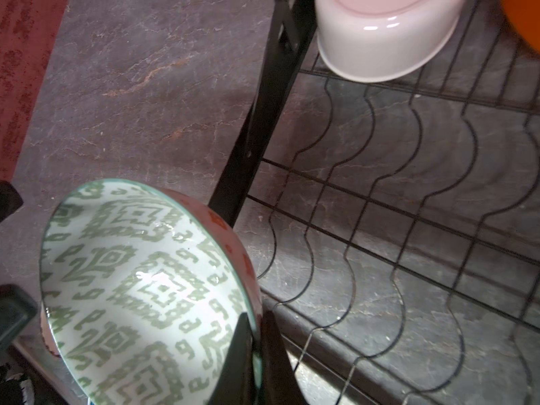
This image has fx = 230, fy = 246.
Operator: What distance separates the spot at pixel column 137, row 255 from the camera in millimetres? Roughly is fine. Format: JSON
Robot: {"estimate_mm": 135}
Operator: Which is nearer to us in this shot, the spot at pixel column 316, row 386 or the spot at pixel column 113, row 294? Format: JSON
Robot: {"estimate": "spot at pixel column 113, row 294"}
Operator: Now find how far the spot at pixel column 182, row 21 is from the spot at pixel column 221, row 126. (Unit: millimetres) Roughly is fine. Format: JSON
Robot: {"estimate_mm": 183}
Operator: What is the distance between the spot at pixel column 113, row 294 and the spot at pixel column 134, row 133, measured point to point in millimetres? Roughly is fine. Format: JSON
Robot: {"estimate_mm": 265}
